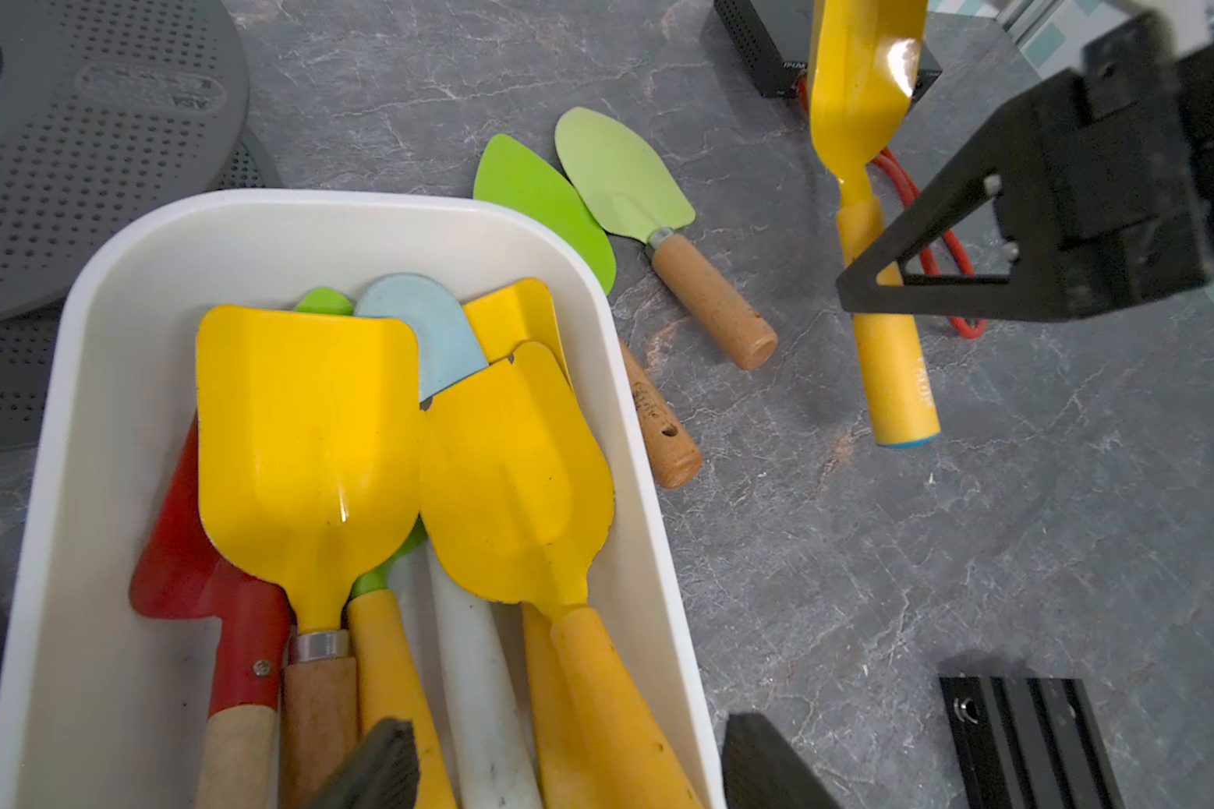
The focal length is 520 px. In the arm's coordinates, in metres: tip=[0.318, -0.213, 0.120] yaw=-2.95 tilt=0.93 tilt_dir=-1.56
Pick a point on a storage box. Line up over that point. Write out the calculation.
Storage box: at (327, 212)
Spot straight below the gripper: (502, 734)
Error right in the picture ≈ -0.072 m
Error up in the picture ≈ 0.149 m
Picture right, in the arm's axes = (cos(yaw), sin(yaw)) = (cos(-2.95), sin(-2.95)) = (-0.982, -0.190)
Picture up, in the arm's axes = (-sin(yaw), cos(yaw)) = (0.190, -0.982)
Move = error right × picture right + error up × picture up = -0.072 × (-0.982, -0.190) + 0.149 × (0.190, -0.982) = (0.099, -0.133) m
New position = tip + move = (0.318, -0.213) + (0.099, -0.133) = (0.417, -0.346) m
Length of the move = √(0.099² + (-0.133)²) = 0.166 m
Lined up before the move (within 0.02 m)? 0.166 ≥ 0.02, so no
